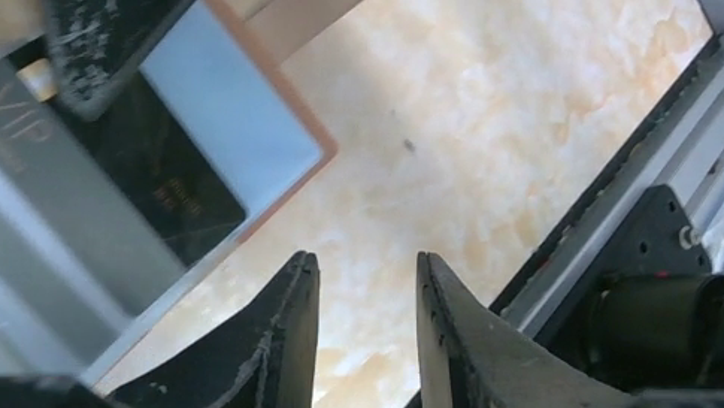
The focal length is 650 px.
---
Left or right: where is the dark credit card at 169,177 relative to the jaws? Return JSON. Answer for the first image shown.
{"answer": "left"}
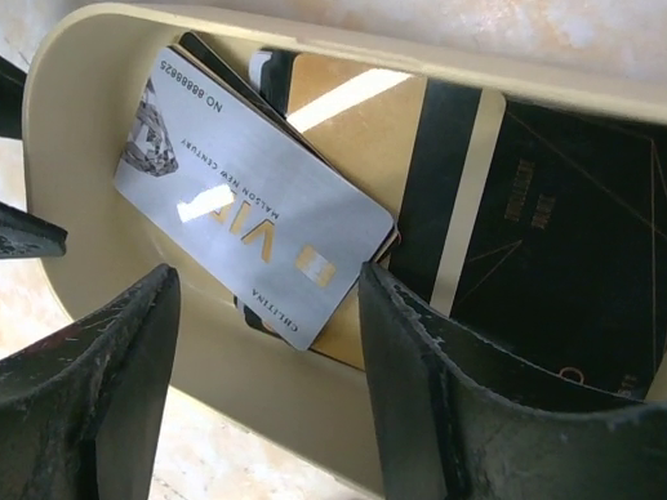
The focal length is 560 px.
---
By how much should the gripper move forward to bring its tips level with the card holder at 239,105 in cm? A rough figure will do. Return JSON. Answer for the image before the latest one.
{"answer_cm": 10}
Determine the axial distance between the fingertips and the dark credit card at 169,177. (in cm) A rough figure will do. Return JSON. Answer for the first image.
{"answer_cm": 6}
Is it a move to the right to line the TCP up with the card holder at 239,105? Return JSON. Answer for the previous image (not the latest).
{"answer": false}
